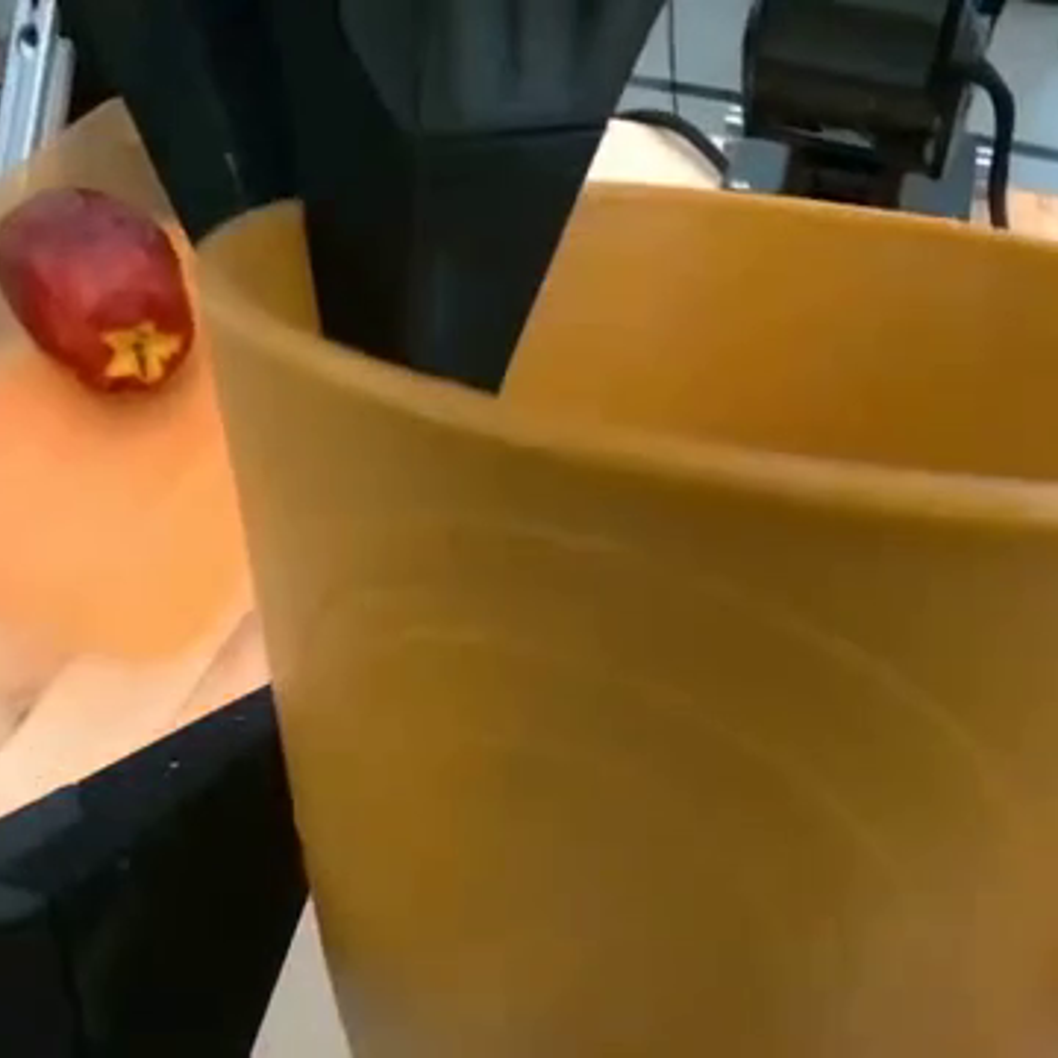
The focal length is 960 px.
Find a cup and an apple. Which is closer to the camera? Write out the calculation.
Cup: at (824, 633), depth ≈ 4.5 cm
Apple: at (86, 263), depth ≈ 37.5 cm
Depths: 4.5 < 37.5
Closer to the camera: cup
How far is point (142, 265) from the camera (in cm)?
38.3
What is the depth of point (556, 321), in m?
0.10
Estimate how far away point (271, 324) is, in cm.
5.4
